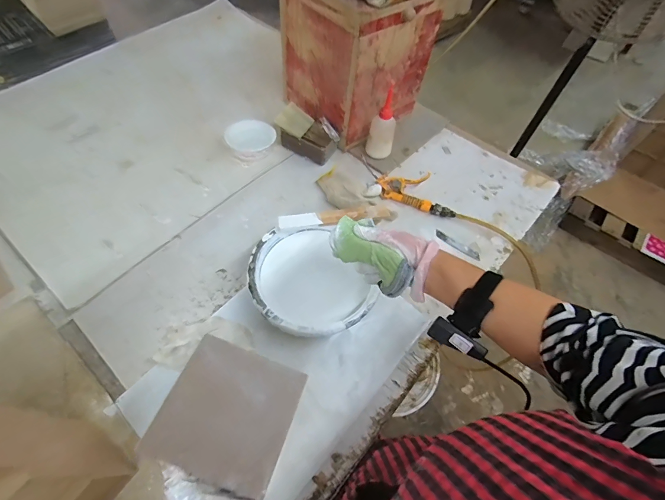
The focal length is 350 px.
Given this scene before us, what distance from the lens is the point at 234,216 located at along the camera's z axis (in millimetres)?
737

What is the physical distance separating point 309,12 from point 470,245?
0.575m

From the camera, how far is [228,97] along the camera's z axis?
3.160ft

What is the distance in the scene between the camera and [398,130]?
900mm

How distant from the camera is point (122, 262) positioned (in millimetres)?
663

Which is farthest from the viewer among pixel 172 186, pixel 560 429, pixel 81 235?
pixel 172 186

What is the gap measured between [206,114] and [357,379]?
77.4 cm

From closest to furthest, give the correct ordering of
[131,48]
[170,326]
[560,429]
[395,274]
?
[560,429] → [395,274] → [170,326] → [131,48]

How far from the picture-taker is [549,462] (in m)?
0.217

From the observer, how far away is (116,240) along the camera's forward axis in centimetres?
68.1

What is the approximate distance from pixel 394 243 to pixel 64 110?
0.977m

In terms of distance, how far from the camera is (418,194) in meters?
0.795

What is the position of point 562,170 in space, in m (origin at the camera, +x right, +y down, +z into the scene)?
(1.122, -0.385, 1.691)

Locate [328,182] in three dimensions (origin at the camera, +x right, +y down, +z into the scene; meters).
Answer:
(-0.010, -0.151, 0.772)

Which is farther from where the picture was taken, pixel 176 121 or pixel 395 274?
pixel 176 121

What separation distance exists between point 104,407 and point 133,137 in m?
0.610

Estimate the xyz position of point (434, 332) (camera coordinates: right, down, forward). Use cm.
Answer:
(13.1, 10.6, 44.4)

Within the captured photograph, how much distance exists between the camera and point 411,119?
0.913 metres

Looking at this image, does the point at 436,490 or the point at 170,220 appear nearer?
the point at 436,490

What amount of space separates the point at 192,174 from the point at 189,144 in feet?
0.302

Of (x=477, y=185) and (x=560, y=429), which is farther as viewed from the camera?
(x=477, y=185)

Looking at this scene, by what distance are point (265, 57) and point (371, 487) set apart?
3.567ft

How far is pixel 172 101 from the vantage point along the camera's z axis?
36.51 inches
